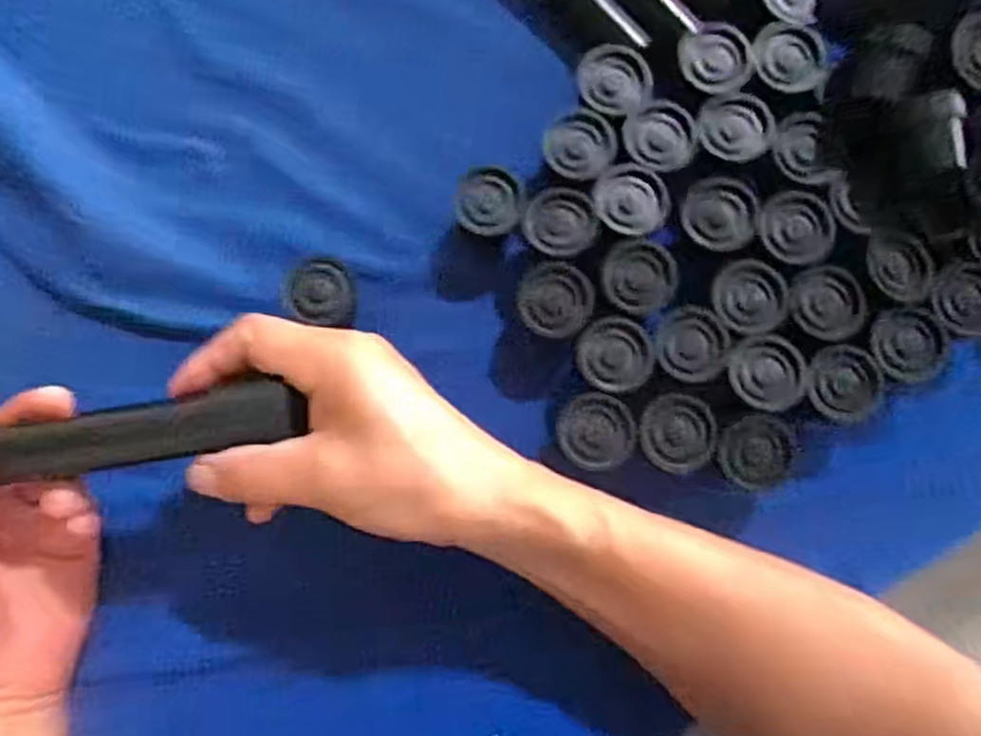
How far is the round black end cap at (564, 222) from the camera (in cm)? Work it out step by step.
Edge pixels: (520, 224), (599, 224)
Physical size ≈ 3.8 cm
Size in pixels = 599 - 520 = 79 px
Focal length ≈ 740 px
Distance = focal length · physical size / size in pixels = 740 · 3.8 / 79 = 35.6 cm
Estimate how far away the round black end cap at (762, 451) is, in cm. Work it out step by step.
Edge pixels: (716, 450), (797, 450)
Physical size ≈ 3.8 cm
Size in pixels = 797 - 716 = 81 px
Distance = focal length · physical size / size in pixels = 740 · 3.8 / 81 = 34.7 cm
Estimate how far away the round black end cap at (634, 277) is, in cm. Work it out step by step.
Edge pixels: (598, 277), (678, 277)
Physical size ≈ 3.8 cm
Size in pixels = 678 - 598 = 80 px
Distance = focal length · physical size / size in pixels = 740 · 3.8 / 80 = 35.1 cm
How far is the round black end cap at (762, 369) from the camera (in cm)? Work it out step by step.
Edge pixels: (726, 372), (807, 372)
Physical size ≈ 3.7 cm
Size in pixels = 807 - 726 = 81 px
Distance = focal length · physical size / size in pixels = 740 · 3.7 / 81 = 33.8 cm
